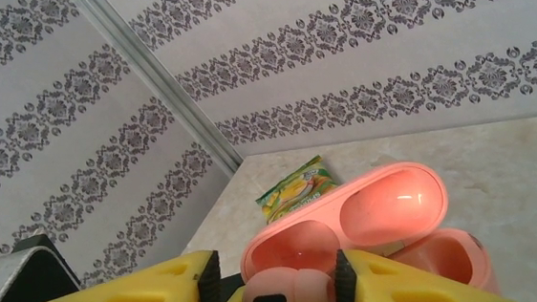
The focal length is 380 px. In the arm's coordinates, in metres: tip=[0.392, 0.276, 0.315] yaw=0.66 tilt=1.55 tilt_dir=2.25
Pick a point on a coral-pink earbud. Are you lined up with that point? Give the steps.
Coral-pink earbud: pixel (284, 299)
Going straight down, the gripper lands at: (279, 269)
Offset right in the picture ≈ -0.001 m
Offset up in the picture ≈ -0.007 m
Picture right, in the arm's axes = (cos(yaw), sin(yaw)) = (cos(0.66), sin(0.66)) = (0.790, 0.613)
Picture up, in the arm's axes = (-sin(yaw), cos(yaw)) = (-0.613, 0.790)
Move = offset right * picture right + offset up * picture up = -0.001 * (0.790, 0.613) + (-0.007) * (-0.613, 0.790) = (0.004, -0.006) m
Goal = tip + move = (0.392, 0.276) + (0.004, -0.006) = (0.396, 0.270) m
Length of the move = sqrt(0.004^2 + (-0.006)^2) = 0.007 m
Lined up (within 0.02 m)? 0.007 < 0.02, so yes
